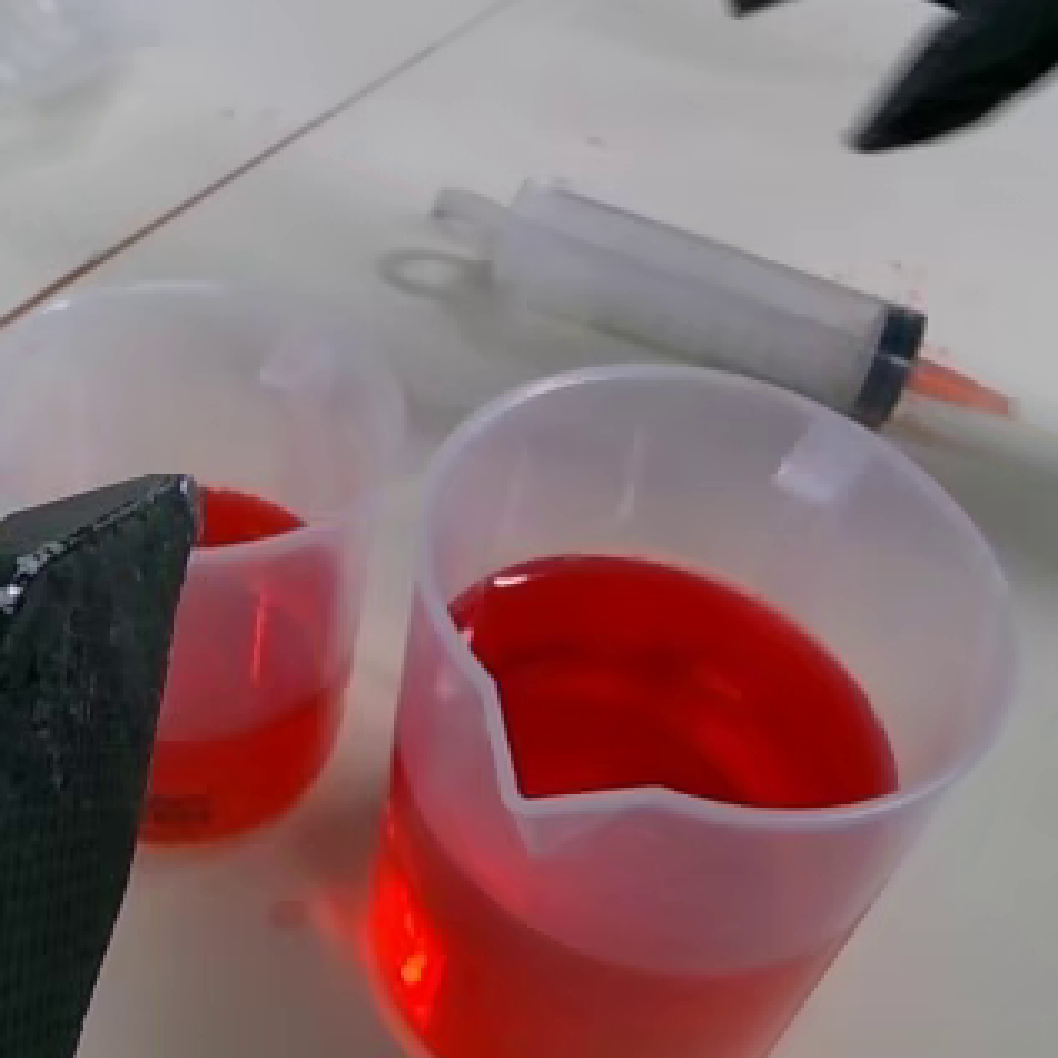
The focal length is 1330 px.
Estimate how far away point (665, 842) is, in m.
0.17
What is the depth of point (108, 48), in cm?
48.6
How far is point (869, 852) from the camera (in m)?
0.18
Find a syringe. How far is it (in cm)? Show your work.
Pixel: (702, 302)
Edge pixels: (434, 211), (1010, 405)
Span in the image = √((1010 - 434)² + (405 - 211)²) = 608 px
Real span ≈ 19.8 cm
Distance = focal length · real span / span in the image = 1330 · 19.8 / 608 = 43.3 cm
